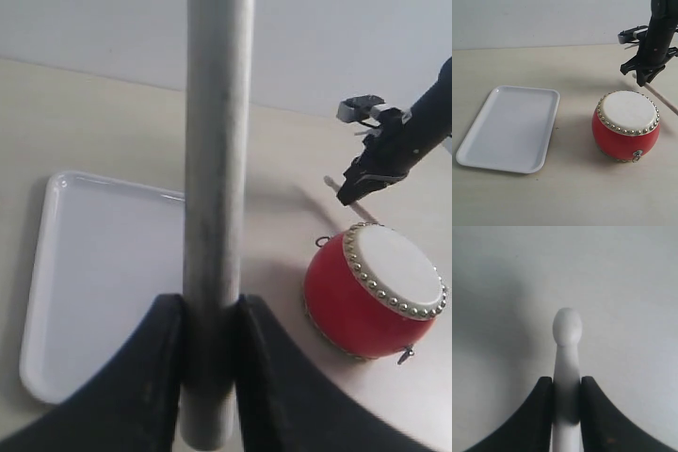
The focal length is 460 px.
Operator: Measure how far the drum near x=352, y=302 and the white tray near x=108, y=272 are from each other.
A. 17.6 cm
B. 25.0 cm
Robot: B.
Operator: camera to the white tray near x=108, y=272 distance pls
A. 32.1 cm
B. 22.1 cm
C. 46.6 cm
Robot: C.
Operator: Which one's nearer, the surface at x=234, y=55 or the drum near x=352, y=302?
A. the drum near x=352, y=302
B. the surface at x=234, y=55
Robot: B.
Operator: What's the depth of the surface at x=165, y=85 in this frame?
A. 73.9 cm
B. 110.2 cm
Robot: A.
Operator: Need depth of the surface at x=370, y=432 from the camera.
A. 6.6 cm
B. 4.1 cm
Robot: A.
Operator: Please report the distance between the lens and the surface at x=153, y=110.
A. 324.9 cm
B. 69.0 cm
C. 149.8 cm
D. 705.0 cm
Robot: B.
